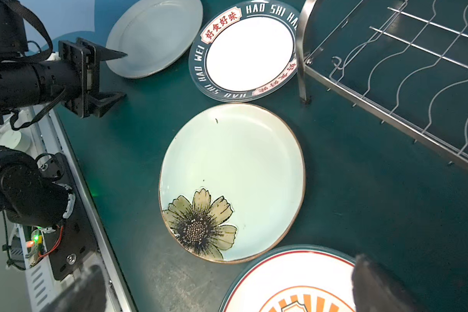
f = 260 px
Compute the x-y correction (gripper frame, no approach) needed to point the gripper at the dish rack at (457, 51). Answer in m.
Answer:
Right 0.295 meters and up 0.027 meters.
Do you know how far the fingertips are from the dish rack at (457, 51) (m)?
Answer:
0.403 meters.
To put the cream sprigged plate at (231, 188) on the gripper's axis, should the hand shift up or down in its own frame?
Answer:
Down.
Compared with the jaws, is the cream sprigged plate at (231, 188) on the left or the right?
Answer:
Right.
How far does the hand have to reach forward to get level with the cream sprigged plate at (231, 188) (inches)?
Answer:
8.8 inches.
